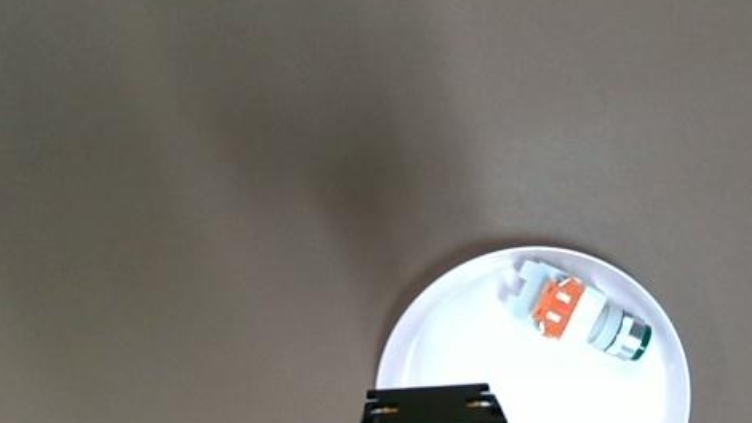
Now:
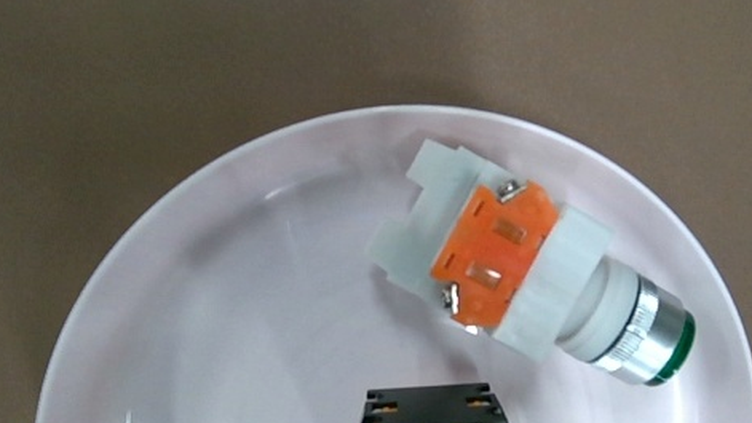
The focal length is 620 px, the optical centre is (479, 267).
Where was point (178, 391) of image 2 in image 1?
[425, 371]
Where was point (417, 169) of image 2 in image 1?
[523, 273]
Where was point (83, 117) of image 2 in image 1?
[382, 257]
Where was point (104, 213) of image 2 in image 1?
[391, 296]
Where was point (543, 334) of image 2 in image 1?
[581, 339]
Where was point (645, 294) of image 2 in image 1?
[626, 319]
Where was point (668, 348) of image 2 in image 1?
[637, 342]
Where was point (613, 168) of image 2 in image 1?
[608, 265]
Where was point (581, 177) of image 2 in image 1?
[595, 270]
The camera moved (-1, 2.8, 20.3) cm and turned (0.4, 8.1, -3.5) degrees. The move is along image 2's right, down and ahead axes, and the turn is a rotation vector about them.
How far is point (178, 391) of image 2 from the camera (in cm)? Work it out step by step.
In image 1: (425, 371)
Lens distortion: small
Corrected for the turn = (425, 371) rotated by (-0.4, -8.1, 3.5) degrees = (328, 372)
Disparity in x = 328 - 178 = 150 px
Pixels from centre = 328 - 479 = -151 px
Depth = (focal length * move right - pixels from centre * move ahead) / disparity = (620 * (-1) - (-151) * 20.3) / 150 = (-620 - (-3065.3)) / 150 = 2445.3 / 150 = 16.3 cm
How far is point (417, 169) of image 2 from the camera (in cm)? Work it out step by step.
In image 1: (523, 273)
Lens distortion: small
Corrected for the turn = (523, 273) rotated by (-0.4, -8.1, 3.5) degrees = (435, 277)
Disparity in y = 277 - 169 = 108 px
Pixels from centre = 277 - 267 = 10 px
Depth = (focal length * move down - pixels from centre * move ahead) / disparity = (620 * 2.8 - 10 * 20.3) / 108 = (1736 - 203) / 108 = 1533 / 108 = 14.2 cm
